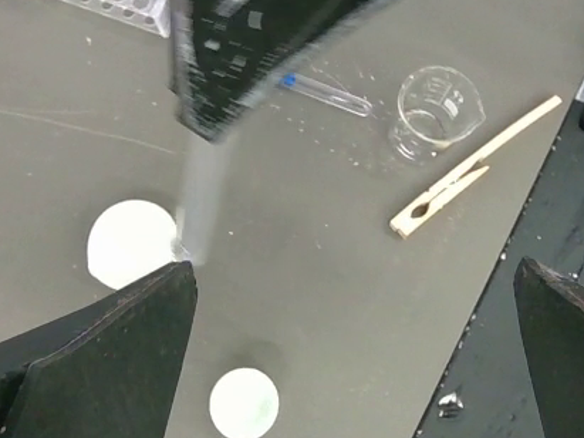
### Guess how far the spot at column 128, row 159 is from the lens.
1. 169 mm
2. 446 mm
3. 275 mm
2

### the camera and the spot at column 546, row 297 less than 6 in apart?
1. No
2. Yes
2

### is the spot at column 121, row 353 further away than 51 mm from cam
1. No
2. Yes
2

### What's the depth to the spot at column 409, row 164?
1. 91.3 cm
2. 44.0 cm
2

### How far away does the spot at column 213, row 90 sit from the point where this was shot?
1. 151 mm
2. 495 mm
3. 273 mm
1

